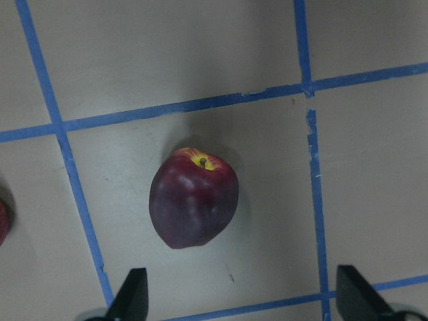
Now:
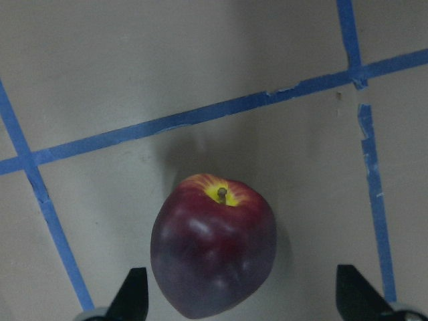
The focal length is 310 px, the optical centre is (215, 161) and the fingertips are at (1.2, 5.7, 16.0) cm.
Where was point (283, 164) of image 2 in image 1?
[249, 147]
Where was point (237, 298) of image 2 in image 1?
[206, 231]
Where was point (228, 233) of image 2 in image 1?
[205, 187]
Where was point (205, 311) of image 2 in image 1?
[184, 241]
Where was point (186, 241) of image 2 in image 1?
[176, 189]
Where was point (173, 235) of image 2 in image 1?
[167, 184]
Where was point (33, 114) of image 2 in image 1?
[67, 93]
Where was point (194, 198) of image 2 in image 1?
[183, 162]
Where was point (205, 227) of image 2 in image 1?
[189, 181]
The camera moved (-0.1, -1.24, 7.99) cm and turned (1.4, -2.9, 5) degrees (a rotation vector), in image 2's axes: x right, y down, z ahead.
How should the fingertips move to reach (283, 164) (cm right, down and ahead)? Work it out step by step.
Same point in image 1: (249, 147)
Lens distortion: small
Without the rotation = (249, 147) rotated by (-1.4, 2.9, -5) degrees = (264, 151)
Parallax in x = 264 − 283 = -19 px
Pixels from centre = 264 − 215 = 49 px
Depth = (focal length × move right − pixels from centre × move ahead) / parallax = (310 × (-0.1) − 49 × 7.99) / (-19) = (-31 − 391.51) / (-19) = -422.51 / (-19) = 22.2 cm
Right of the camera = (x − centre x) × depth / focal length = (283 − 215) × 22.2 / 310 = 4.9 cm
Down from the camera = (y − centre y) × depth / focal length = (164 − 161) × 22.2 / 310 = 0.2 cm
Offset = (right, down, depth) − fingertips = (4.9, 0.2, 22.2) − (1.2, 5.7, 16.0) = (3.7, -5.5, 6.2) cm
If I closed now, would that point be between the fingertips? no
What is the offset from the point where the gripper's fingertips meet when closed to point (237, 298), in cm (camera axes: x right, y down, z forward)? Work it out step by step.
Same point in image 1: (206, 231)
Lens distortion: small
Without the rotation = (206, 231) rotated by (-1.4, 2.9, -5) degrees = (228, 239)
Parallax in y = 239 − 298 = -59 px
Pixels from centre = 239 − 161 = 78 px
Depth = (focal length × move down − pixels from centre × move ahead) / parallax = (310 × (-1.24) − 78 × 7.99) / (-59) = (-384.4 − 623.22) / (-59) = -1007.62 / (-59) = 17.1 cm
Right of the camera = (x − centre x) × depth / focal length = (237 − 215) × 17.1 / 310 = 1.2 cm
Down from the camera = (y − centre y) × depth / focal length = (298 − 161) × 17.1 / 310 = 7.6 cm
Offset = (right, down, depth) − fingertips = (1.2, 7.6, 17.1) − (1.2, 5.7, 16.0) = (0.0, 1.9, 1.1) cm
If I closed now, would that point be between the fingertips? no
